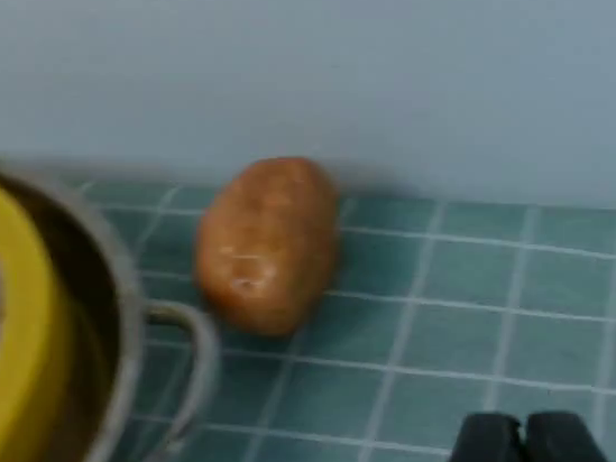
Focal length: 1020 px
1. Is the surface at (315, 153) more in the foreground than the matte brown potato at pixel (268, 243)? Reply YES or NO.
NO.
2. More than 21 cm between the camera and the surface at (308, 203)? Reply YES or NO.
YES.
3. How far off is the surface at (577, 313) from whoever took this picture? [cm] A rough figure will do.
47 cm.
